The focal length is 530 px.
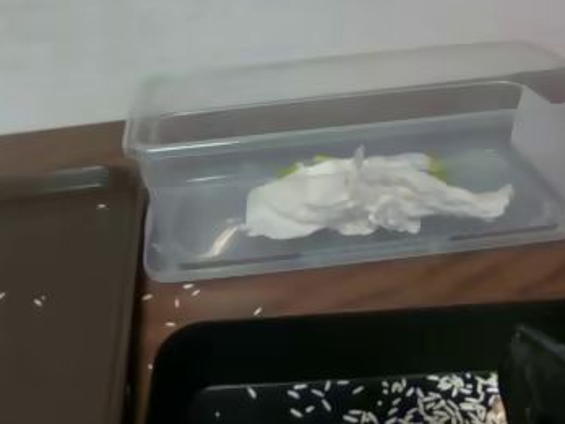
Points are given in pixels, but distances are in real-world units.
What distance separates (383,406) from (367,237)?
12.9cm

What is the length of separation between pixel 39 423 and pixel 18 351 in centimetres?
5.8

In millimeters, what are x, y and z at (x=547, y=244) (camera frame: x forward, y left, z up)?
(388, -184, -22)

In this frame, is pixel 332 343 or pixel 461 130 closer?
pixel 332 343

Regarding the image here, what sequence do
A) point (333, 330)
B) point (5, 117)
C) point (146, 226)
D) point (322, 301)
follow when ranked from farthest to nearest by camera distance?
1. point (5, 117)
2. point (146, 226)
3. point (322, 301)
4. point (333, 330)

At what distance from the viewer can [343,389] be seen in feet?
0.953

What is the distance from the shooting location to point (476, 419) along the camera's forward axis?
27.5 centimetres

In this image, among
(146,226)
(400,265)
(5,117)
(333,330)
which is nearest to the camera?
(333,330)

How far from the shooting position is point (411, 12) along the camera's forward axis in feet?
1.932

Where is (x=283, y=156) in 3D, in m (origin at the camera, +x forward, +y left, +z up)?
(0.364, 0.000, 0.038)

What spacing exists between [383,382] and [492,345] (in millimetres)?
60

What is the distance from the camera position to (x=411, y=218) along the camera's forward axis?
15.07 inches

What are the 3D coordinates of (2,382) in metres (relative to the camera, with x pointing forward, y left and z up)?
(0.294, 0.161, -0.098)

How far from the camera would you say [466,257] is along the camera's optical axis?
378 millimetres

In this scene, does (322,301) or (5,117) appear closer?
(322,301)

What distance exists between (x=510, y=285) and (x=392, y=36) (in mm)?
349

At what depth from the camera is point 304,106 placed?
446 mm

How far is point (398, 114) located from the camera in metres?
0.456

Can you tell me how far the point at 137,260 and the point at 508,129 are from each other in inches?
12.55

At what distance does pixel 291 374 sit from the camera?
293 mm

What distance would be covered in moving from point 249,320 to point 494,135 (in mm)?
288

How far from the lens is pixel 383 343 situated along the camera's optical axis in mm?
289

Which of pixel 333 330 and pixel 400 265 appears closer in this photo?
pixel 333 330
